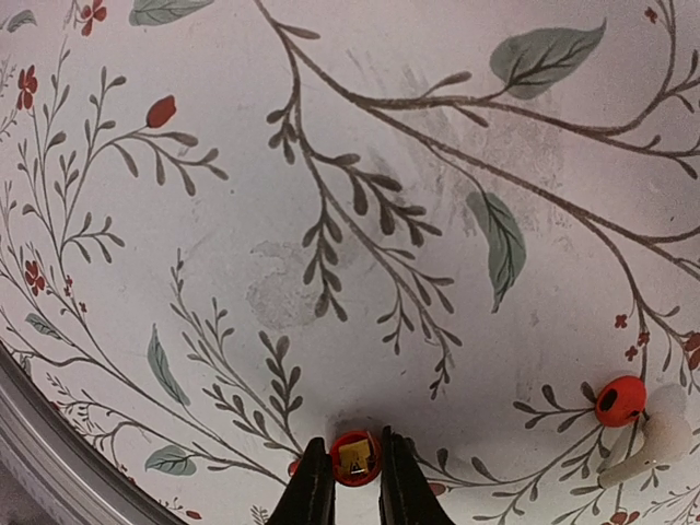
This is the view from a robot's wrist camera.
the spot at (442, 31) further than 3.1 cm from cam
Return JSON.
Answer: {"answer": true}
